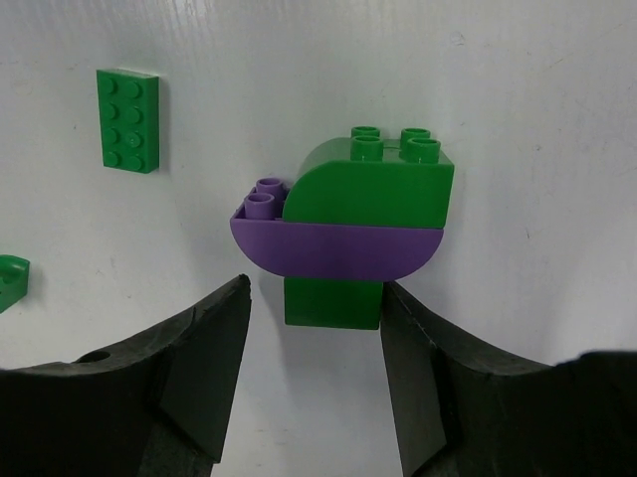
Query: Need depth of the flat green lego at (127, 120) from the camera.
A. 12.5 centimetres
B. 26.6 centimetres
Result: A
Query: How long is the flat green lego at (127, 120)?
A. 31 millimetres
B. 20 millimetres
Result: A
